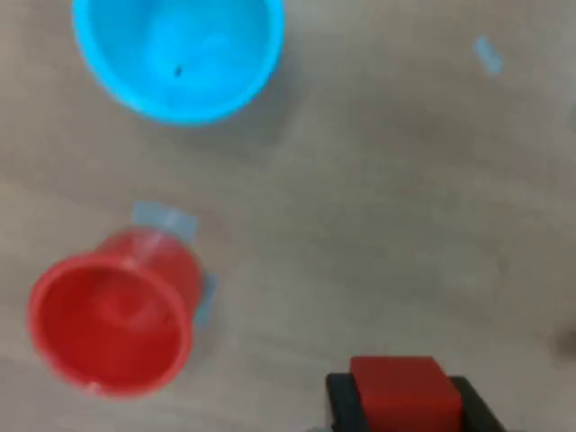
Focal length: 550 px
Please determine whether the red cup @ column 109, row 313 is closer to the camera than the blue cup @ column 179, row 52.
no
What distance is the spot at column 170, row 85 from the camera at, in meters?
The distance from the camera to the spot at column 170, row 85 is 0.334 meters.
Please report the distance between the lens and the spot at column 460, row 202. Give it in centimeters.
The spot at column 460, row 202 appears at a camera distance of 35.5 centimeters.
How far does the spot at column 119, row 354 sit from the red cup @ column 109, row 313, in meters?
The real-world distance between the red cup @ column 109, row 313 and the spot at column 119, row 354 is approximately 0.038 meters.
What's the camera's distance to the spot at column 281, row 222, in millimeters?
The spot at column 281, row 222 appears at a camera distance of 368 millimeters.
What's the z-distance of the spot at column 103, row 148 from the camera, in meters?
The camera is separated from the spot at column 103, row 148 by 0.361 meters.
